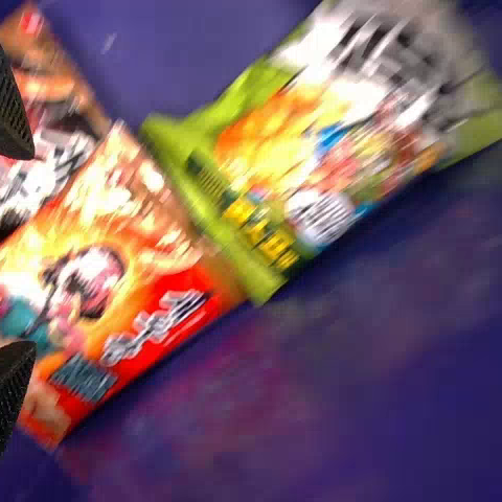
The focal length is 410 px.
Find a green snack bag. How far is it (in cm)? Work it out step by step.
Pixel: (282, 141)
Edge pixels: (194, 217), (471, 36)
Apparent size = √((471 - 194)² + (217 - 36)²) = 331 px
True size ≈ 25.2 cm
Depth = focal length · true size / apparent size = 410 · 25.2 / 331 = 31.2 cm
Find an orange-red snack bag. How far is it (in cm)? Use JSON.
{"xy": [108, 279], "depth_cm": 30.1}
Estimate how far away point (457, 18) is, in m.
0.310
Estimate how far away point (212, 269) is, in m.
0.325
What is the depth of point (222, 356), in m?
0.296
